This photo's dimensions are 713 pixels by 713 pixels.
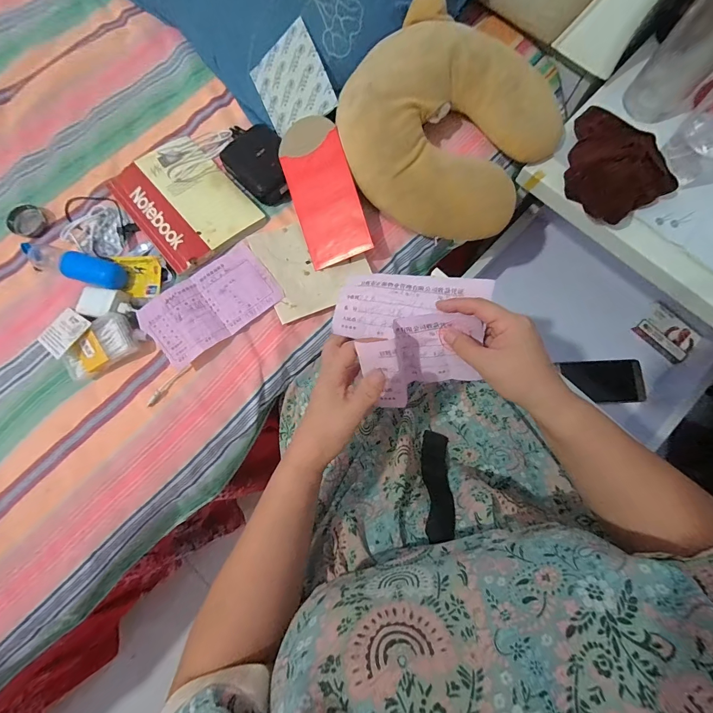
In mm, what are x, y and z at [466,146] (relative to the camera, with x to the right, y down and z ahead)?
(161, -305, 508)

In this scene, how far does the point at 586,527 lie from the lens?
400 mm

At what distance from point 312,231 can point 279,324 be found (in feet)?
0.440

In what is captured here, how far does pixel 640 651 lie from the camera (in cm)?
20.1

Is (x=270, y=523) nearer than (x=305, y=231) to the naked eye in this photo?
Yes

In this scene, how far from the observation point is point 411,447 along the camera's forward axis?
1.420 feet

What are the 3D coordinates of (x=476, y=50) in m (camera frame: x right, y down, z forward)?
(0.155, -0.395, 0.449)

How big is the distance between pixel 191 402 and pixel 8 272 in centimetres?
32.9

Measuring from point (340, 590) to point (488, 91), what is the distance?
588mm

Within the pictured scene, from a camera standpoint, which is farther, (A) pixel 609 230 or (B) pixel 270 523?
(A) pixel 609 230

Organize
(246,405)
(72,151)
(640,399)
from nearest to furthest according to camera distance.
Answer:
(246,405)
(72,151)
(640,399)

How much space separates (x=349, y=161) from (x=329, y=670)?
494 mm

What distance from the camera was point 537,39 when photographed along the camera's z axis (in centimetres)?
52.0

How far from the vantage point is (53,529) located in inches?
15.75

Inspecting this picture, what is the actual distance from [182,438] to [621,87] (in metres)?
0.775

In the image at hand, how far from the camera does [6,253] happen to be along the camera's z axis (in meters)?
0.485

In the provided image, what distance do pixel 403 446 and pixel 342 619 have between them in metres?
0.208

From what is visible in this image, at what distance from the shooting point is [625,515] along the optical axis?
11.96 inches

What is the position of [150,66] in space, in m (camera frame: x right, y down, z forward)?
(-0.330, -0.465, 0.559)

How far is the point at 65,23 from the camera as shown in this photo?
578 millimetres

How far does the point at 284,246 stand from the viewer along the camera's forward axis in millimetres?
470

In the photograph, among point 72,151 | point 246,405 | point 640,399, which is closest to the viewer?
point 246,405
